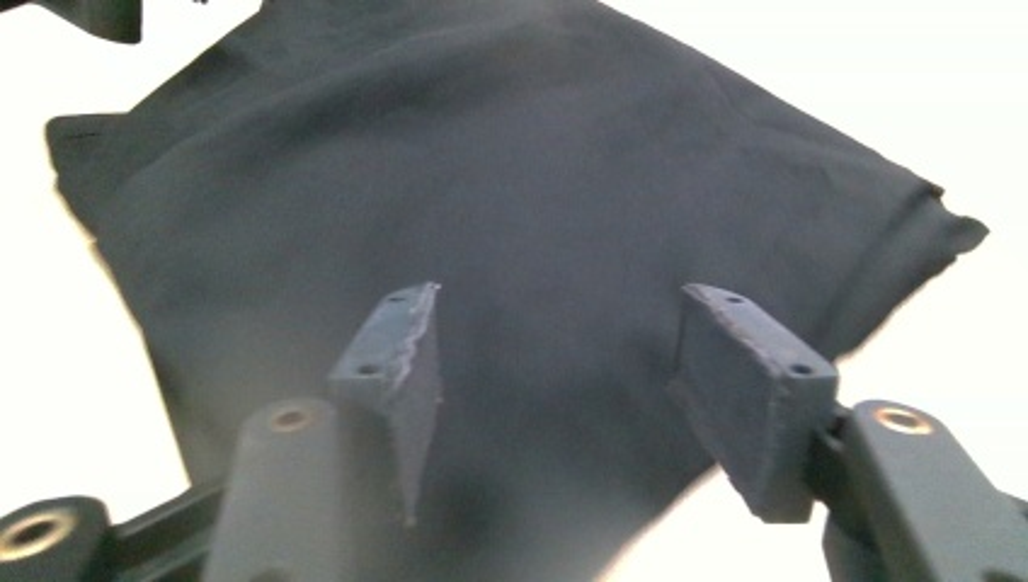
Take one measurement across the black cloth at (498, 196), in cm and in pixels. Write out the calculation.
Actual size ~ 27.3 cm
Opposite edges: (189, 464), (677, 42)
Size in the image = sqrt((677 - 189)**2 + (464 - 42)**2) = 645 px
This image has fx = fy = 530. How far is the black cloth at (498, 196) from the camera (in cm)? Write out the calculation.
Distance from the camera = focal length * actual size / size in the image = 530 * 27.3 / 645 = 22.4 cm
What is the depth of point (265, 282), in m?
0.196
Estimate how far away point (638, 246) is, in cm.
19.8
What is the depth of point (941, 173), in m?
0.223
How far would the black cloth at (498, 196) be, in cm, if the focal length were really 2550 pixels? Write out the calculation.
Distance from the camera = focal length * actual size / size in the image = 2550 * 27.3 / 645 = 107.9 cm
